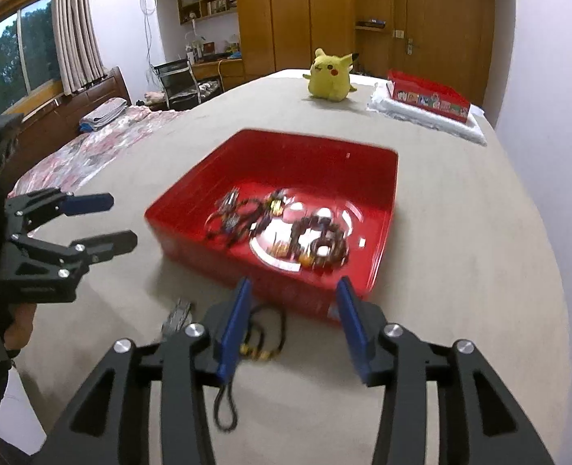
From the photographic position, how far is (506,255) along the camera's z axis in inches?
9.78

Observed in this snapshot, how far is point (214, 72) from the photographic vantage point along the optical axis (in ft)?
7.297

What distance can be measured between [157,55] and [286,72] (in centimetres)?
244.3

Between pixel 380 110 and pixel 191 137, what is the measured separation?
50.6cm

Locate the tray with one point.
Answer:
[391, 184]

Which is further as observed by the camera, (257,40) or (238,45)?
(238,45)

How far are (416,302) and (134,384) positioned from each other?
25.1cm

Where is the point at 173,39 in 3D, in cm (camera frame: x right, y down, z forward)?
(-151.9, -249.9, 228.1)

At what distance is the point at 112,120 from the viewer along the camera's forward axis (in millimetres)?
1703

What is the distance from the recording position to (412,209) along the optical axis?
1.059 feet

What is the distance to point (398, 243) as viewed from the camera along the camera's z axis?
28.2cm

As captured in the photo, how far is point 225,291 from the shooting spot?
0.835ft

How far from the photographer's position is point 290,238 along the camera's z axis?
0.299 metres

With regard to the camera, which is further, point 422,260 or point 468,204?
point 468,204

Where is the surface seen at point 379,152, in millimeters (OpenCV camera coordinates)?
(128, -110, 312)

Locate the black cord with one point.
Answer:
[265,335]

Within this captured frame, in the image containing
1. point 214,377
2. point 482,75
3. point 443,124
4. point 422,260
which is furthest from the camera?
point 482,75

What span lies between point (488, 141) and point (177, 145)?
2.781ft

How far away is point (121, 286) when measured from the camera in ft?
0.851
